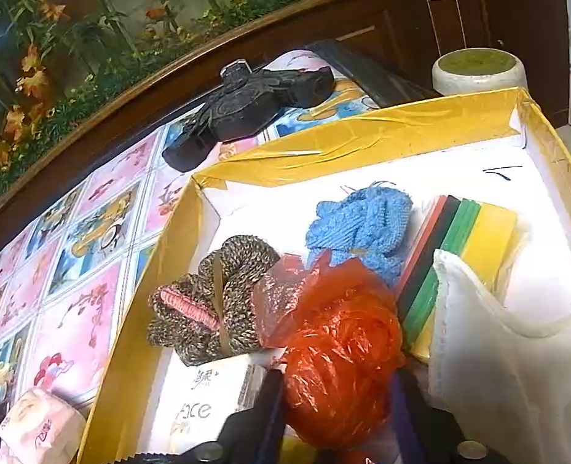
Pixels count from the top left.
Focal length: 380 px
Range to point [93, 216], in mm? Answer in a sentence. The camera's distance to point [93, 216] comes out to 492 millimetres.
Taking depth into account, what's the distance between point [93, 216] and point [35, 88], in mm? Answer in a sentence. The real-world distance between point [93, 216] and point [35, 88] is approximately 1021 millimetres.
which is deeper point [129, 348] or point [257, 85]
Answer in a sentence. Out of point [129, 348] and point [257, 85], the one further from the camera is point [257, 85].
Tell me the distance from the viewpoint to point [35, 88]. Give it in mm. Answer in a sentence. Point [35, 88] has a depth from the camera of 1121 millimetres.
